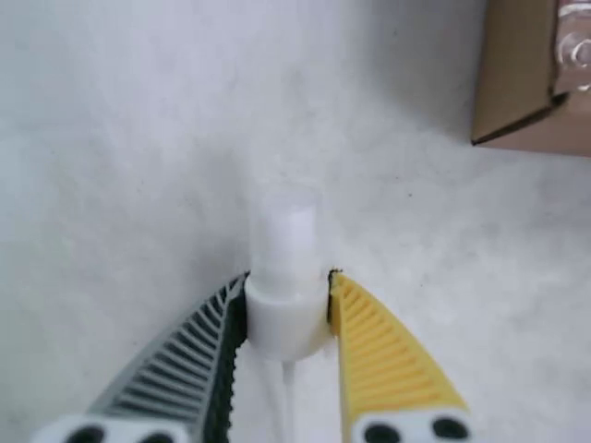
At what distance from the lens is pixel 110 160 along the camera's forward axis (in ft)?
0.572

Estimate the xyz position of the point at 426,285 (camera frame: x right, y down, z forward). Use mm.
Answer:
(49, 23, 159)

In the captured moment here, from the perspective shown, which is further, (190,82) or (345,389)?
(190,82)

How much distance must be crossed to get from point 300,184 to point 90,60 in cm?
10.4

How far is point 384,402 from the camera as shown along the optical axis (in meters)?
0.083

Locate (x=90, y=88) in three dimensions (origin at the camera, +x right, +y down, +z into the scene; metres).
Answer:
(-0.086, -0.057, 0.176)

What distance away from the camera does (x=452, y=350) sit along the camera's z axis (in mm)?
155

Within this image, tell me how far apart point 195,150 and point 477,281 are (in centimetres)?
12.0

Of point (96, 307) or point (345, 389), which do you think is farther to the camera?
point (96, 307)

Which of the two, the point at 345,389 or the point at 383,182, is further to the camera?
the point at 383,182

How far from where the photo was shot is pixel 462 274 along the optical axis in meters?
0.157

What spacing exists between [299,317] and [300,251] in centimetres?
1.9

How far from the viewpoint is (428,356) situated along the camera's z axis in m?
0.094

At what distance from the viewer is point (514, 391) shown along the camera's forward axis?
15.6 centimetres

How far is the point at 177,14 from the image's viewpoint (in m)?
0.173

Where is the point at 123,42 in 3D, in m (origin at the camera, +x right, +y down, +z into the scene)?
(-0.073, -0.076, 0.175)

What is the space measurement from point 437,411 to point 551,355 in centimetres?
10.2

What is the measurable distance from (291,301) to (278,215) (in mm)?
24

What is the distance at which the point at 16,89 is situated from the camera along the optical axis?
17.7 cm

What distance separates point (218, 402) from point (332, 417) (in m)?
0.087

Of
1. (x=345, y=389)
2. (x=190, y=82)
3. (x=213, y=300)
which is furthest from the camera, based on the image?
(x=190, y=82)

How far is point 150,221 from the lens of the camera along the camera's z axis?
0.169 meters

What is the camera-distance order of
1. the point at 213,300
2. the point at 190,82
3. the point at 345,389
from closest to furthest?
the point at 345,389
the point at 213,300
the point at 190,82
